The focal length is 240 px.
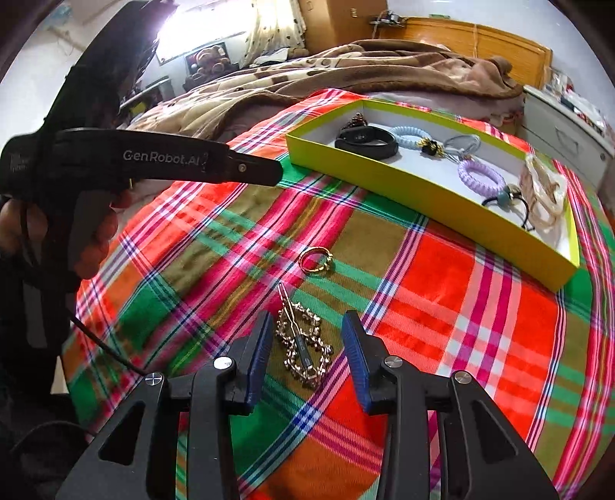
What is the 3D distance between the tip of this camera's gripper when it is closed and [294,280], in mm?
31

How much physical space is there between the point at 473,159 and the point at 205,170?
0.268 m

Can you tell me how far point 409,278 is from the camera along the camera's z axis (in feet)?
0.438

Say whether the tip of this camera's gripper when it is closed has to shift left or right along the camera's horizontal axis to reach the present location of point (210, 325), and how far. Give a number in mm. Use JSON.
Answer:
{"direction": "left", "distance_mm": 61}

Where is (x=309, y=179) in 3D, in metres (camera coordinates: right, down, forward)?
(0.003, -0.072, 0.209)

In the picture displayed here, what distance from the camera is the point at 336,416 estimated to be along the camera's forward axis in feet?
0.308

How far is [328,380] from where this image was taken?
0.106 meters

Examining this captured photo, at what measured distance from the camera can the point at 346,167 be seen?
0.604ft

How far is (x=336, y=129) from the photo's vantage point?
256 millimetres

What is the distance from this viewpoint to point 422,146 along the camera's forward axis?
20.3 centimetres

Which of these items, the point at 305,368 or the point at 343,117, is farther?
the point at 343,117

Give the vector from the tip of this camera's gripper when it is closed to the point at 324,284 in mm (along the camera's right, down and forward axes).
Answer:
(10, -21, 13)

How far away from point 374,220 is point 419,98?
51.7 centimetres

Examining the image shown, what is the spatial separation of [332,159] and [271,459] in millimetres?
214

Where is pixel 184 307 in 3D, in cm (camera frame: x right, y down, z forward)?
(-8.4, 3.4, 14.6)

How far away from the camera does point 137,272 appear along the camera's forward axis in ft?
0.572

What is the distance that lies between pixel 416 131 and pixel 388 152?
0.082 metres

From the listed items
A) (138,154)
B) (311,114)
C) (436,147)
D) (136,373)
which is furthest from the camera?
(311,114)

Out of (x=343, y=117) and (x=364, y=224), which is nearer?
(x=364, y=224)

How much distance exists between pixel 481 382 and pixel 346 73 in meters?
0.640

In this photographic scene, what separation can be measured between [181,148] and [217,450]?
100mm

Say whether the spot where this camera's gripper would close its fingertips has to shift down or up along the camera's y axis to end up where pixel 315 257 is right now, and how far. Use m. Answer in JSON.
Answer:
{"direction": "up", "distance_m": 0.037}

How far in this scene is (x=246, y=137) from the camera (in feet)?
0.973

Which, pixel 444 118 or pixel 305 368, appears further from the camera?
pixel 444 118

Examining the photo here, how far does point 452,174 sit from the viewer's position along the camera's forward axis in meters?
0.185

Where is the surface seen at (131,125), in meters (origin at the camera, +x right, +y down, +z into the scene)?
(-0.979, -0.743, 0.897)

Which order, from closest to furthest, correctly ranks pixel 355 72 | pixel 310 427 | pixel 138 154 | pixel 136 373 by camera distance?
pixel 138 154 < pixel 310 427 < pixel 136 373 < pixel 355 72
